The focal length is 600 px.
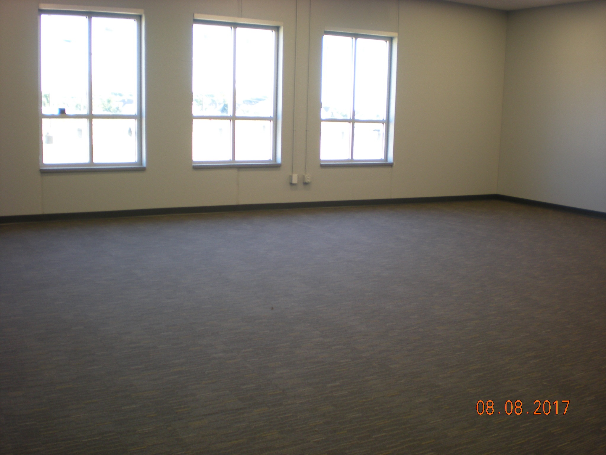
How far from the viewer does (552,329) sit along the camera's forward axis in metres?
4.00

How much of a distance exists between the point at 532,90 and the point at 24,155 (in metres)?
7.82

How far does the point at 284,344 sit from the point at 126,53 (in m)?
5.41

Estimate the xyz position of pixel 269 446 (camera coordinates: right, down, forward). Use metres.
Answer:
(-0.14, 0.92, 2.51)

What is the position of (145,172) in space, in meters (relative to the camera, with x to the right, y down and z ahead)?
(-2.06, -0.72, 7.83)

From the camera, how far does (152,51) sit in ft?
25.1

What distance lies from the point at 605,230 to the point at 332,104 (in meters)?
4.19

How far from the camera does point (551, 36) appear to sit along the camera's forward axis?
376 inches

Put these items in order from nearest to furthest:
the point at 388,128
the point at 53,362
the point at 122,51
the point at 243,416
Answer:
1. the point at 243,416
2. the point at 53,362
3. the point at 122,51
4. the point at 388,128

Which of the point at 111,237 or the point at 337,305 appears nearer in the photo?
the point at 337,305

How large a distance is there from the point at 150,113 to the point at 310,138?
2372 mm

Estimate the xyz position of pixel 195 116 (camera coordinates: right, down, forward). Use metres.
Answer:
(-1.46, -1.52, 8.16)

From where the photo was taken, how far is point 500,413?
9.37 feet

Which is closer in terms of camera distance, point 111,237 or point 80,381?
point 80,381

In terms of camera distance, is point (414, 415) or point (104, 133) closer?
point (414, 415)

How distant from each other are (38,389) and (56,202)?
4.89 metres

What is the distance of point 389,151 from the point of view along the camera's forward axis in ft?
31.3

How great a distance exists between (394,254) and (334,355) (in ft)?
9.07

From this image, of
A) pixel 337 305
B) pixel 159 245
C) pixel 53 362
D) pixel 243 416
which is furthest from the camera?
pixel 159 245

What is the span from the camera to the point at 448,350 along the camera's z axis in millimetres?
3590

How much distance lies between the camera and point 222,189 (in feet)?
27.4

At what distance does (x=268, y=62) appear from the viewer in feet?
28.0

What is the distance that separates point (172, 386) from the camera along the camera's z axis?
9.93 ft
